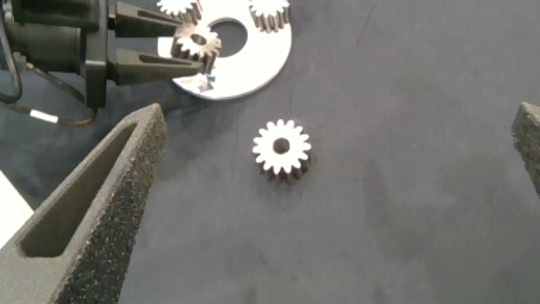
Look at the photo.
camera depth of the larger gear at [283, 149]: 42cm.
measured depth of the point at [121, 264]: 10cm.
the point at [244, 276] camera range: 39cm.
